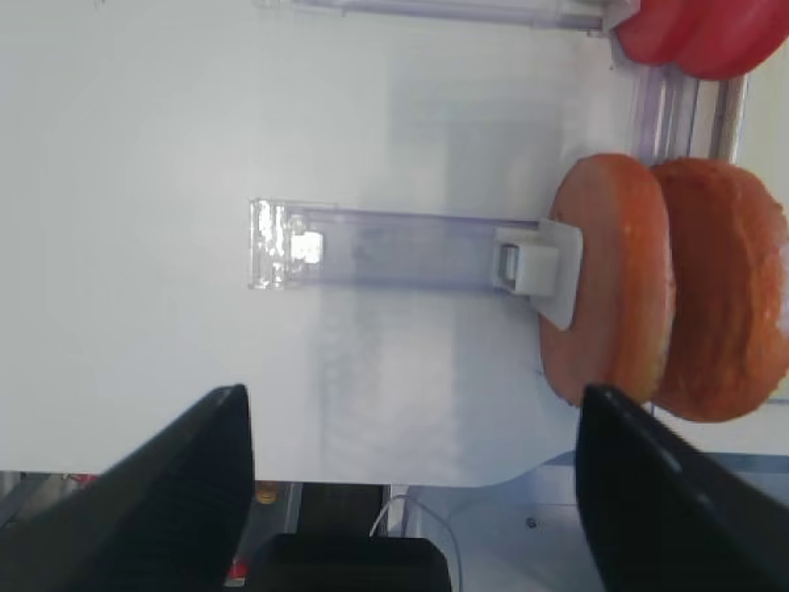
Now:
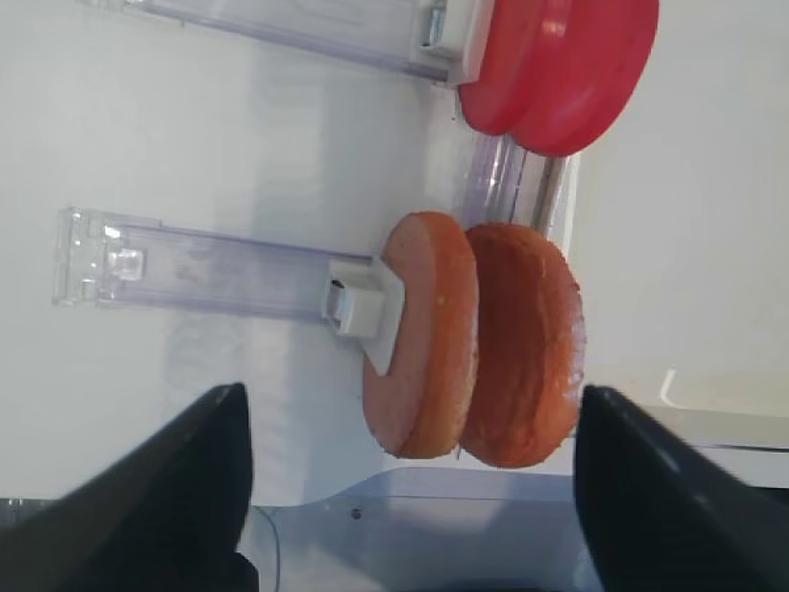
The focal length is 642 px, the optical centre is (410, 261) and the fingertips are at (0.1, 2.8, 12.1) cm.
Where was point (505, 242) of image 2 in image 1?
[688, 176]
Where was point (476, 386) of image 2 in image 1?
[675, 320]
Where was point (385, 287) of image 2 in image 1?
[558, 242]
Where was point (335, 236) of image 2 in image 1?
[500, 203]
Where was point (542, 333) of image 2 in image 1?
[745, 259]
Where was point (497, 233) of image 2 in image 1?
[677, 168]
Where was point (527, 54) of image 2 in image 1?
out of view
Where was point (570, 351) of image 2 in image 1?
[780, 275]
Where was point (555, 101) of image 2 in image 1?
[730, 11]
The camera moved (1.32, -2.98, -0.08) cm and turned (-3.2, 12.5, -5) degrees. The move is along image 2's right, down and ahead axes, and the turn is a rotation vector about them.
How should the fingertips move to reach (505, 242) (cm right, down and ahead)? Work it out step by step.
Same point in image 1: (688, 176)
Lens distortion: small
Corrected for the turn = (688, 176) rotated by (3.2, -12.5, 5) degrees = (543, 163)
Parallax in y = 163 - 242 = -79 px
Pixels from centre = 163 - 261 = -98 px
Depth = (focal length · move down - pixels from centre · move ahead) / parallax = (642 · (-2.98) - (-98) · (-0.08)) / (-79) = (-1913.16 - 7.84) / (-79) = -1921 / (-79) = 24.3 cm
Right of the camera = (x - centre x) · depth / focal length = (505 - 410) · 24.3 / 642 = 3.6 cm
Down from the camera = (y - centre y) · depth / focal length = (242 - 261) · 24.3 / 642 = -0.7 cm
Offset = (right, down, depth) - fingertips = (3.6, -0.7, 24.3) - (0.1, 2.8, 12.1) = (3.5, -3.5, 12.2) cm
Between the fingers? no
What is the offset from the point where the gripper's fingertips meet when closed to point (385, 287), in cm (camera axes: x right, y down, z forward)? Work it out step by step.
Same point in image 1: (558, 242)
Lens distortion: small
Corrected for the turn = (558, 242) rotated by (3.2, -12.5, 5) degrees = (418, 214)
Parallax in y = 214 - 287 = -73 px
Pixels from centre = 214 - 261 = -47 px
Depth = (focal length · move down - pixels from centre · move ahead) / parallax = (642 · (-2.98) - (-47) · (-0.08)) / (-73) = (-1913.16 - 3.76) / (-73) = -1916.92 / (-73) = 26.3 cm
Right of the camera = (x - centre x) · depth / focal length = (385 - 410) · 26.3 / 642 = -1.0 cm
Down from the camera = (y - centre y) · depth / focal length = (287 - 261) · 26.3 / 642 = 1.1 cm
Offset = (right, down, depth) - fingertips = (-1.0, 1.1, 26.3) - (0.1, 2.8, 12.1) = (-1.1, -1.7, 14.2) cm
Between the fingers? no
